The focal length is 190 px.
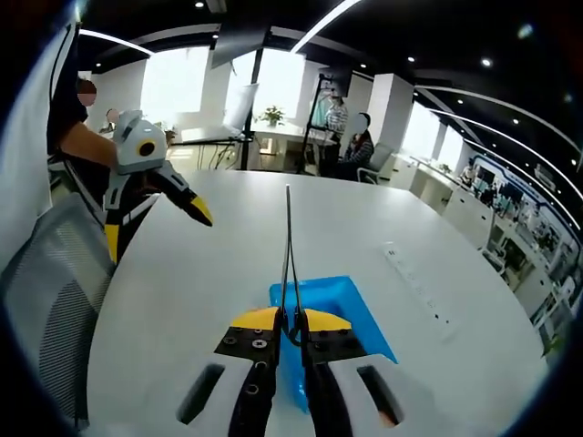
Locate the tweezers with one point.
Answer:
(287, 246)

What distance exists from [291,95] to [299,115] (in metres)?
0.50

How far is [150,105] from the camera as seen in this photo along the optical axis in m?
2.81

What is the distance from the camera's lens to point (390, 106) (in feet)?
10.29

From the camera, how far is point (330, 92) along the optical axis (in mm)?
1552

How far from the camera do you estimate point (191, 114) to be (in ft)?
10.97

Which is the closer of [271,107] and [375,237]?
[375,237]

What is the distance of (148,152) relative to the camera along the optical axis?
0.19 meters

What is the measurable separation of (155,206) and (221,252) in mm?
263

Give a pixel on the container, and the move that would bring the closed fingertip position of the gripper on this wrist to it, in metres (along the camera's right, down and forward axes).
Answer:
(339,306), offset (0.069, 0.068, 0.149)

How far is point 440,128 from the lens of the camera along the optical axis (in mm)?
3874

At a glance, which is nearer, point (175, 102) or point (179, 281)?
point (179, 281)

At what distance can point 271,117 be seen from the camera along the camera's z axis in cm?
279.1

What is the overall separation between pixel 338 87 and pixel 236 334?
1.97m

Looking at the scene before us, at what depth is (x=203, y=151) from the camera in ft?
11.51

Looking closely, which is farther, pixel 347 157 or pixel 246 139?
pixel 347 157

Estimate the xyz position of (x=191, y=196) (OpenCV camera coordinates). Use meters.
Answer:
(-0.150, -0.040, 0.258)

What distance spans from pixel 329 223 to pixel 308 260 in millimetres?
163

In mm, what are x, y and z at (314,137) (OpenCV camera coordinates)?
(260, -1007, 2089)
